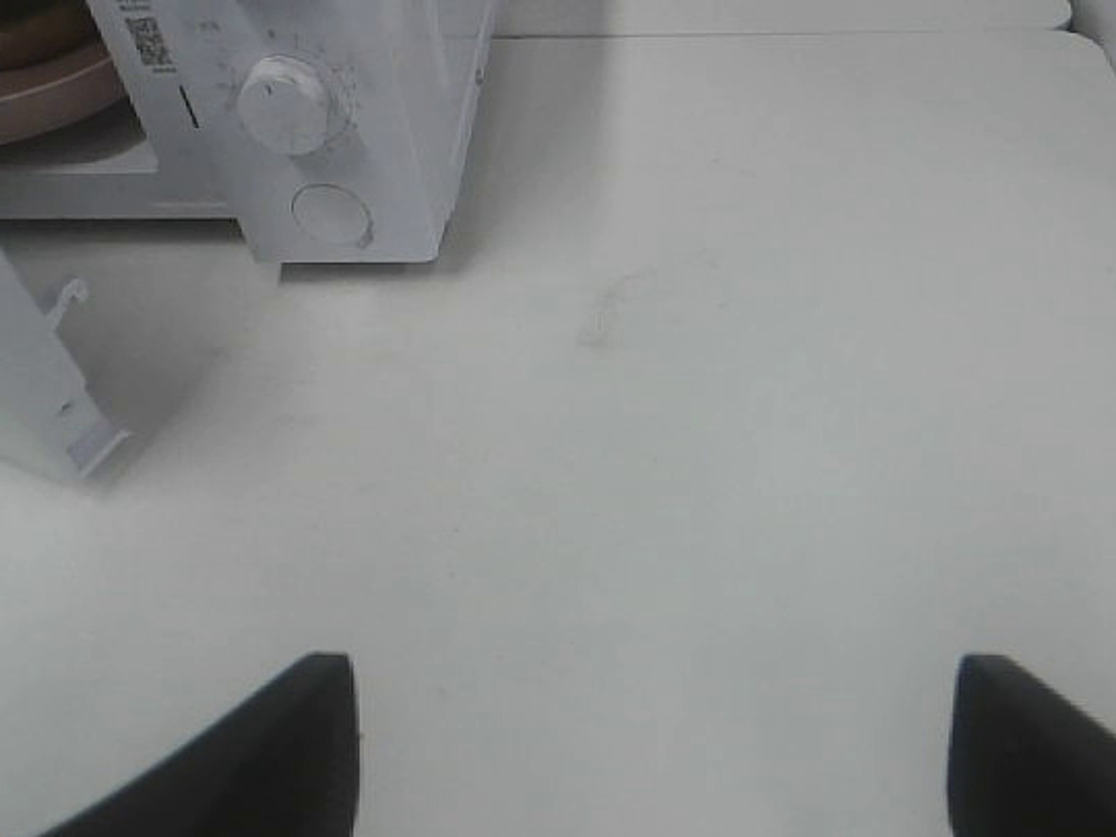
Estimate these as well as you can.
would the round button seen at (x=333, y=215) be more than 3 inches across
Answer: no
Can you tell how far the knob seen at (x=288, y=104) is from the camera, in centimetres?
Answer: 43.1 centimetres
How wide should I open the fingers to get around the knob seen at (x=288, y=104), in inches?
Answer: 1.6 inches
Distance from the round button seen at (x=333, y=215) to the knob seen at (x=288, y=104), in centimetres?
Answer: 7.1 centimetres
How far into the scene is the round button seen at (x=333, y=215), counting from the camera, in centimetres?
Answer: 49.4 centimetres
